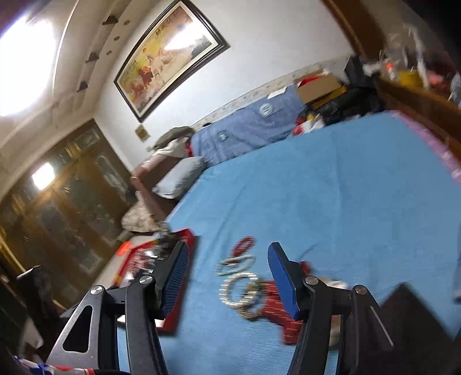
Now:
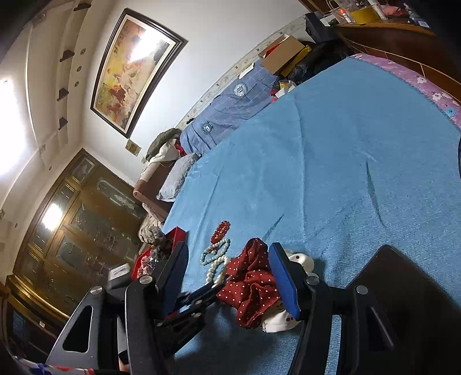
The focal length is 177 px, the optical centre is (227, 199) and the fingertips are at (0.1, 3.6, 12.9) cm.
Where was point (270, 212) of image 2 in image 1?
[302, 239]
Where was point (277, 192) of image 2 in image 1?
[311, 221]
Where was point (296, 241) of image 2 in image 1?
[328, 270]
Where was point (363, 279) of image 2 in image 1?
[384, 307]
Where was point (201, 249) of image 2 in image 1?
[216, 258]
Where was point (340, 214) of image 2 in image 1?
[368, 252]
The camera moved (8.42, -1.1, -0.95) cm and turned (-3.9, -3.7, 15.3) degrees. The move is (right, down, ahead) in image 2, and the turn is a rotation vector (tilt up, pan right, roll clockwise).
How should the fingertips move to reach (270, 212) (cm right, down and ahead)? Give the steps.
Same point in image 1: (302, 239)
Lens distortion: too large to triangulate
Estimated depth ≈ 26.9 cm
Right of the camera ≈ 6.7 cm
Down from the camera ≈ 2.1 cm
From the fingertips = (right, down, depth) − fingertips = (6.7, 2.1, 26.9) − (0.1, 3.6, 12.9) = (6.6, -1.5, 14.0) cm
If I closed now, would that point be between the fingertips? no
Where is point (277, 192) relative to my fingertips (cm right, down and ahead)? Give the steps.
Same point in image 1: (311, 221)
Lens distortion: too large to triangulate
Estimated depth ≈ 28.1 cm
Right of the camera ≈ 8.3 cm
Down from the camera ≈ -1.1 cm
From the fingertips = (right, down, depth) − fingertips = (8.3, -1.1, 28.1) − (0.1, 3.6, 12.9) = (8.2, -4.7, 15.2) cm
If I closed now, would that point be between the fingertips? no
